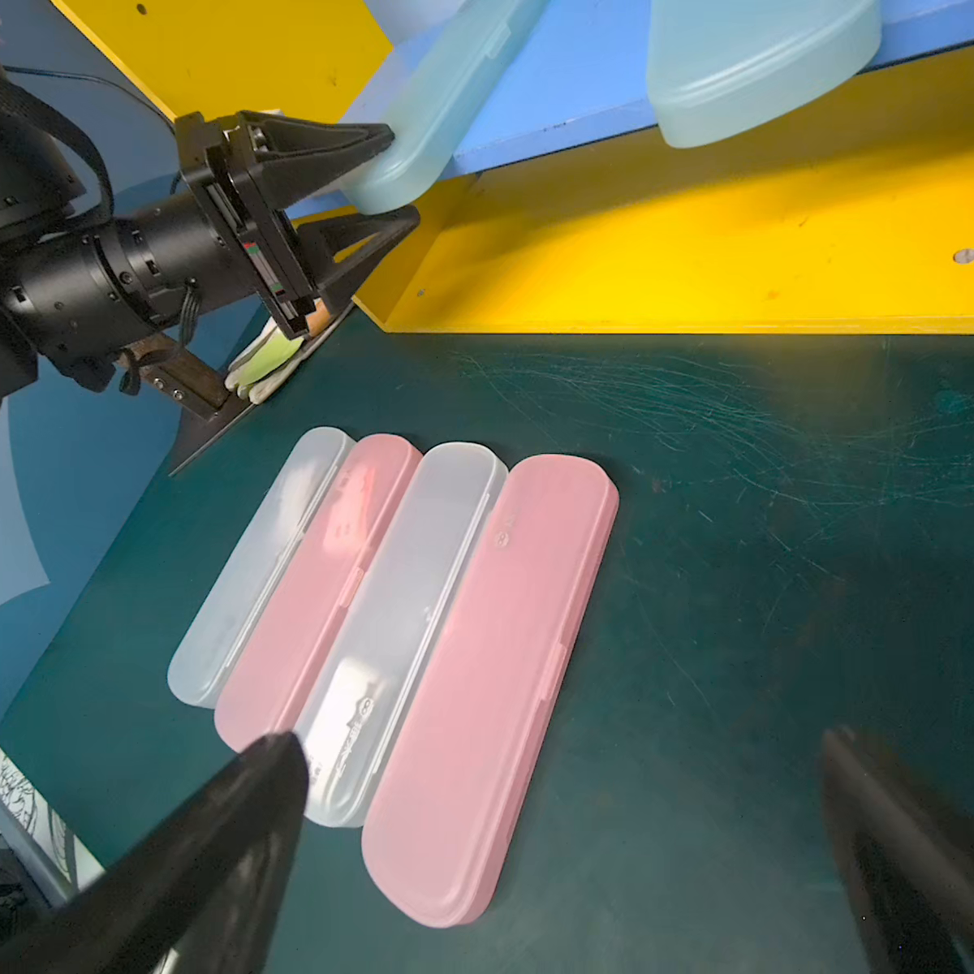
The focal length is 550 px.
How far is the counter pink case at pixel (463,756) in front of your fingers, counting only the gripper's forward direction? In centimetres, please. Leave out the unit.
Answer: 11.6
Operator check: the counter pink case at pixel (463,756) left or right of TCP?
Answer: left
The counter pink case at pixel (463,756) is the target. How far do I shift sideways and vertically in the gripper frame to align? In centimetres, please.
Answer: left: 4.8; down: 15.4
